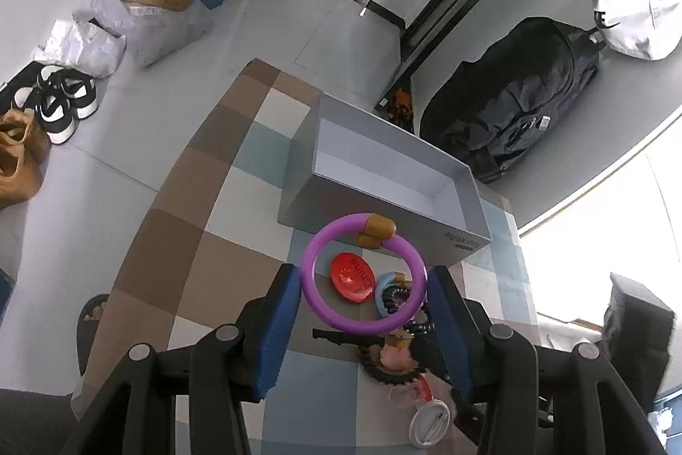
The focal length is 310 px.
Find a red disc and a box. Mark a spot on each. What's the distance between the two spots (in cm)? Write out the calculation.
Red disc: at (353, 277), depth ~ 23.1 cm
Box: at (350, 162), depth ~ 30.5 cm
Gap in the image plane ~ 9.6 cm
Depth gap = 30.5 - 23.1 = 7.4 cm
Total distance = sqrt(gap in the image plane**2 + depth gap**2) = sqrt(9.6**2 + 7.4**2) = 12.1 cm
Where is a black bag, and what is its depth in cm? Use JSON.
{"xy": [503, 101], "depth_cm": 51.9}
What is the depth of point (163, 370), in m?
0.060
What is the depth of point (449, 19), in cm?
89.7
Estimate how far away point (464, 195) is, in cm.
31.3
